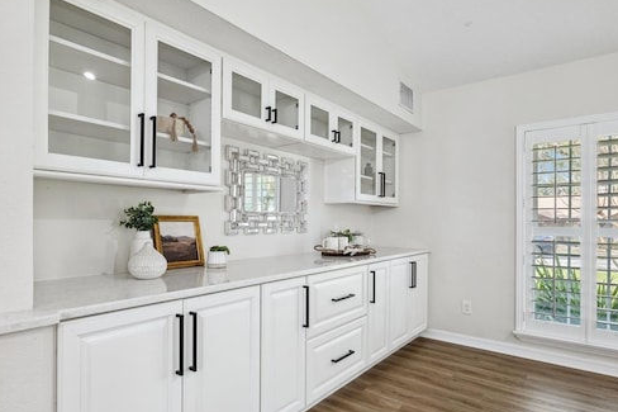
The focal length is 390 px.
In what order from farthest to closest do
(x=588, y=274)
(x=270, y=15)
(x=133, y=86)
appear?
(x=588, y=274), (x=270, y=15), (x=133, y=86)

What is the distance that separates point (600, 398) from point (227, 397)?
8.38 feet

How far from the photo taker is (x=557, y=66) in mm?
3404

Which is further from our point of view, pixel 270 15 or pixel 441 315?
pixel 441 315

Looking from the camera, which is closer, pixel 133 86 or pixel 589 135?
pixel 133 86

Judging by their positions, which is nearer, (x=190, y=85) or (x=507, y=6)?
(x=190, y=85)

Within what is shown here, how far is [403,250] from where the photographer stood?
3.77 metres

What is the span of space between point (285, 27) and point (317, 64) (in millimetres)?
328

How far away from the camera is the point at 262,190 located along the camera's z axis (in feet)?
9.33

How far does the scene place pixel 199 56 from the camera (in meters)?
1.97

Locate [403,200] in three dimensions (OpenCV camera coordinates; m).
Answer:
(0.97, -0.05, 4.13)

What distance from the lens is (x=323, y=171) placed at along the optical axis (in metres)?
3.48

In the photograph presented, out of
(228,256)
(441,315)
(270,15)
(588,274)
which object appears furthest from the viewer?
(441,315)

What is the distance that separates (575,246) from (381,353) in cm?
175

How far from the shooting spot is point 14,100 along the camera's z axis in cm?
112

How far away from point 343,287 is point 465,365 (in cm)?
144

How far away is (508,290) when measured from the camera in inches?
139

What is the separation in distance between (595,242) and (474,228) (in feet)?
2.90

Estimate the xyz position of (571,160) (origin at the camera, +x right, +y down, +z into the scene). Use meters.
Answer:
(2.07, -0.35, 3.26)

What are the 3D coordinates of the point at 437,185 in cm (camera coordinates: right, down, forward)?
(125, -19, 394)

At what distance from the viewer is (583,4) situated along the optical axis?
284 cm

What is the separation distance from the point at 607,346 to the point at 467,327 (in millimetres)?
1000

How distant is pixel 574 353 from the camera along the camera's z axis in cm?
327
